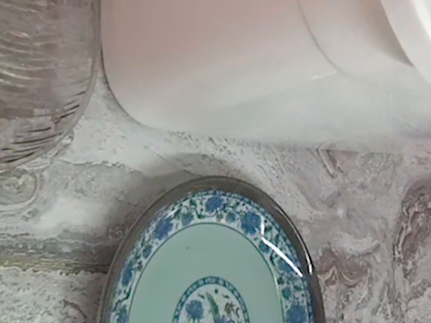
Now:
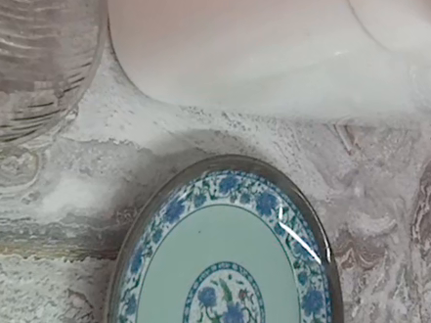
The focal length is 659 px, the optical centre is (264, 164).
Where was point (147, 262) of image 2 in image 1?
[137, 276]
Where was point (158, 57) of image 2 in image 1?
[147, 85]
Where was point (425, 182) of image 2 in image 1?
[407, 204]
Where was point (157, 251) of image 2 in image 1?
[147, 265]
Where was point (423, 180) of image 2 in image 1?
[405, 202]
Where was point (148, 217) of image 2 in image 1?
[137, 234]
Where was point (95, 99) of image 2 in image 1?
[89, 125]
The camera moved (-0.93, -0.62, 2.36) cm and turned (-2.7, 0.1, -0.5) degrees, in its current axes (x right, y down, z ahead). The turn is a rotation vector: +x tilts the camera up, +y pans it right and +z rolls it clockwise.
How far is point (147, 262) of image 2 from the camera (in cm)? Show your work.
Same point in image 1: (137, 276)
Lens distortion: small, but non-square pixels can throw off triangulation
Estimated depth ≈ 28.8 cm
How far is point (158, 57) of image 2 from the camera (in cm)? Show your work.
Same point in image 1: (147, 85)
Lens distortion: small, but non-square pixels can throw off triangulation
Estimated depth ≈ 27.3 cm
